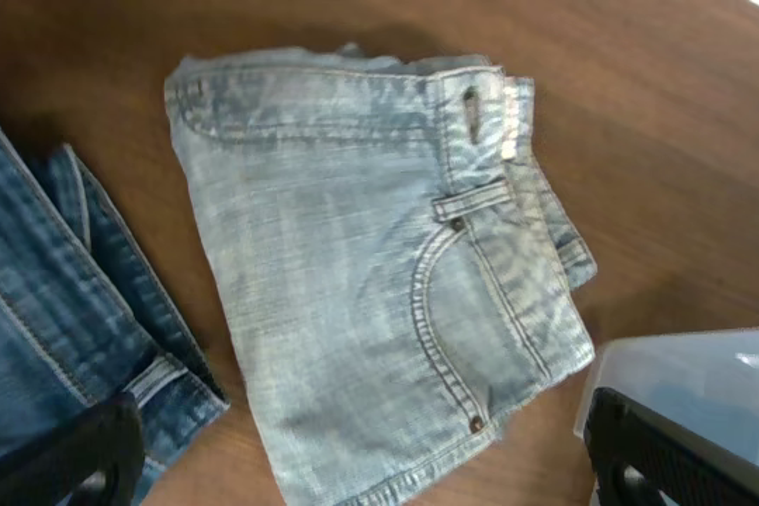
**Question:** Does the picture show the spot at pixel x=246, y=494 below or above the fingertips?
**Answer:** below

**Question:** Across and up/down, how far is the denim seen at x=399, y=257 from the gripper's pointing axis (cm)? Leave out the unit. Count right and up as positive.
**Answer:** [1.7, -3.8]

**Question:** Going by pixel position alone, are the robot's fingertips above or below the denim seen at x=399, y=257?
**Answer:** below

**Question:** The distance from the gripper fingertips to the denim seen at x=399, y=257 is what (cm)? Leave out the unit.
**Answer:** 15.6

